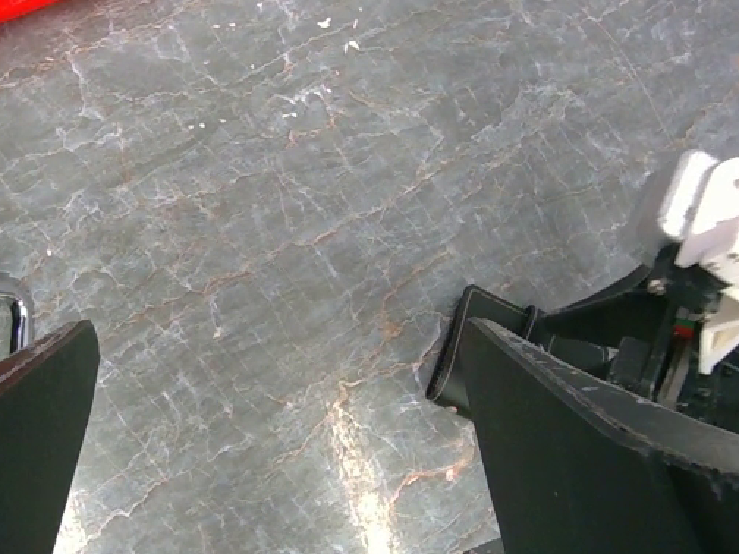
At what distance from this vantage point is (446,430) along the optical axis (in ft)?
1.296

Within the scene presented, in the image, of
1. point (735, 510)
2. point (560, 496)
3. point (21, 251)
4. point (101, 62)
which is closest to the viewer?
point (735, 510)

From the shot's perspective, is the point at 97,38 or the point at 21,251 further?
the point at 97,38

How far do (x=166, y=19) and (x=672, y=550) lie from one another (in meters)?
0.412

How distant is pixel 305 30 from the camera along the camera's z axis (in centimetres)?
42.8

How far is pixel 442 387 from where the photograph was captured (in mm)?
388

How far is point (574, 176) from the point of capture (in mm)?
469

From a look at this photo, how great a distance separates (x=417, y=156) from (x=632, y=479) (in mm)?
365

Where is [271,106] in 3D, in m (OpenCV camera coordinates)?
(-0.064, -0.111, 0.407)

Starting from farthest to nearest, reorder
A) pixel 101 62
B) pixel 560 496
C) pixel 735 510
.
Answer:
pixel 101 62
pixel 560 496
pixel 735 510

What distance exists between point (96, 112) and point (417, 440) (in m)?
0.278

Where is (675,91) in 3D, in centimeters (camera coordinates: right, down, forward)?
(23.4, -14.4, 52.0)

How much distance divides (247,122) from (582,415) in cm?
34.3

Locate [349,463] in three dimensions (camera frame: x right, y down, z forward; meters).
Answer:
(-0.013, 0.108, 0.371)

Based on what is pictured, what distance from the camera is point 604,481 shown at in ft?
0.296

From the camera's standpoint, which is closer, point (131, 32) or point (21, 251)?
point (21, 251)

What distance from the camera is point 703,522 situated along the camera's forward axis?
71mm

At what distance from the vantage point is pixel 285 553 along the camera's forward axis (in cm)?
34.8

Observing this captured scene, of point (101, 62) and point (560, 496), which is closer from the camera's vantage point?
point (560, 496)

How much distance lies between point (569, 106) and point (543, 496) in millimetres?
423

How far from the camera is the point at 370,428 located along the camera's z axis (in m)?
0.380

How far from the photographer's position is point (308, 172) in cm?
40.4

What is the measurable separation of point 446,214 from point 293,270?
11.2 centimetres
